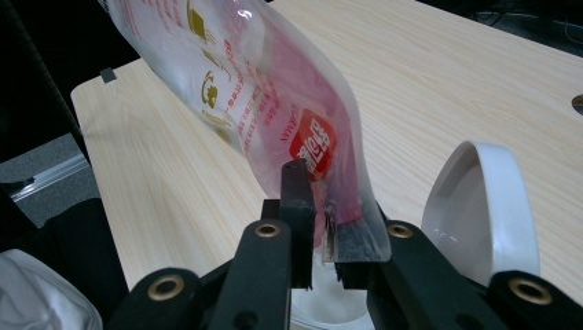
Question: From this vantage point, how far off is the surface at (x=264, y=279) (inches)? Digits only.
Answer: 2.3

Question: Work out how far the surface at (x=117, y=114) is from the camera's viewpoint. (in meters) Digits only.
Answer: 0.445

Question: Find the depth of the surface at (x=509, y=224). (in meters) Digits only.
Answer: 0.088

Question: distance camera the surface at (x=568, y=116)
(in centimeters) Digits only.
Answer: 33.6

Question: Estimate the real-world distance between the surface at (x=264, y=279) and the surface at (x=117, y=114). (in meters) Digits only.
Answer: 0.473

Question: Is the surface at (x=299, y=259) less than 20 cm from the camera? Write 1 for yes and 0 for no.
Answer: 1

